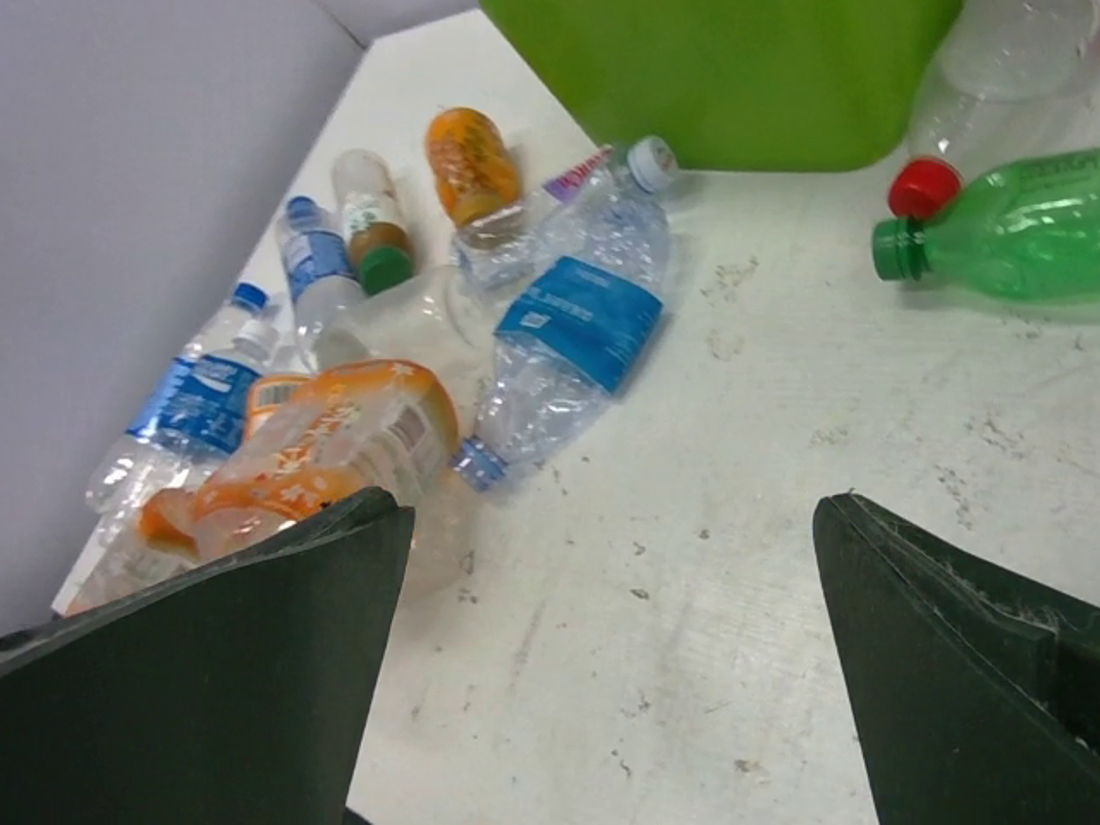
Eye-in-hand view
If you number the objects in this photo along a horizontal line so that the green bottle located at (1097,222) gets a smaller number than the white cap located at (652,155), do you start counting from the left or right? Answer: Right.
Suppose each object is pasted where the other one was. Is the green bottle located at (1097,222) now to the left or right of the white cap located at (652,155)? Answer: Left.
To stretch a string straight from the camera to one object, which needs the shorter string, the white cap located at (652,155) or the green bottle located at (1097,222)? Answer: The green bottle.
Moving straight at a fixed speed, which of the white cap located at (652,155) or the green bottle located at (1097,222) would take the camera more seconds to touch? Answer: The white cap.
